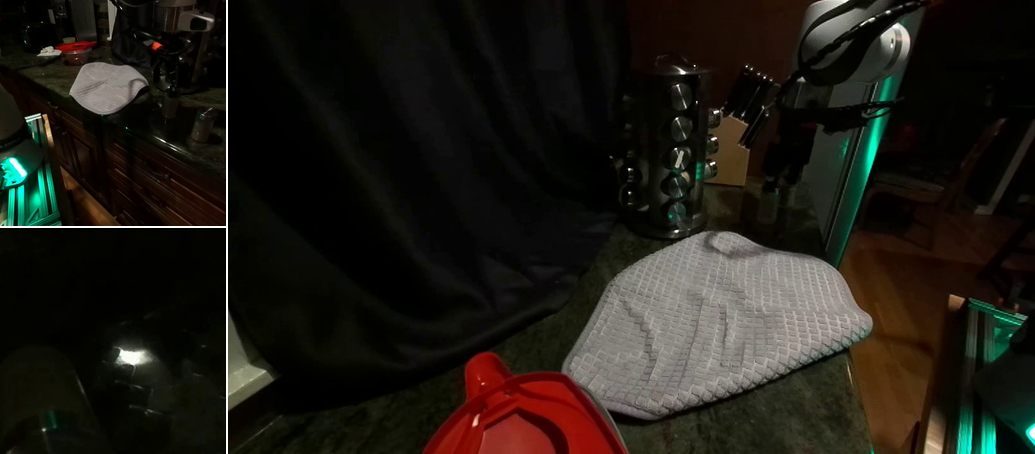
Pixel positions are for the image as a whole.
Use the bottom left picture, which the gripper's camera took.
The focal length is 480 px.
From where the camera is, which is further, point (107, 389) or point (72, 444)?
point (107, 389)

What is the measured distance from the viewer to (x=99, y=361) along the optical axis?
0.847 feet

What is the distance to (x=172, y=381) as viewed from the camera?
27.3cm

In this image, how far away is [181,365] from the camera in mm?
271

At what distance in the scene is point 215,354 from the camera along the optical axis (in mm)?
274

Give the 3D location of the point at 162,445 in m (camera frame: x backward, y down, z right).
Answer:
(-0.286, 0.061, 0.028)

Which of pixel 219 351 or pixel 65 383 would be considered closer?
pixel 65 383

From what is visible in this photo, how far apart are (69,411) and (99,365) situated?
83 mm

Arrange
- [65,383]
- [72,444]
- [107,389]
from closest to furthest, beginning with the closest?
[72,444], [65,383], [107,389]

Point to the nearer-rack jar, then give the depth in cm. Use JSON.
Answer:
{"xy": [40, 393], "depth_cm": 19.0}

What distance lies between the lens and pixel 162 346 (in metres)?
0.265

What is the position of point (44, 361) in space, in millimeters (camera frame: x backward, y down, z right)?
(-225, 10, -33)

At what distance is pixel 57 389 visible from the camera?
0.195 meters

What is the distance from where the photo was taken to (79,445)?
0.166 meters

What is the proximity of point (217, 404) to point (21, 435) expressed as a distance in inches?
5.89

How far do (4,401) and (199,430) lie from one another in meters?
0.132

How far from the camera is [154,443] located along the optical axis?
28.4cm
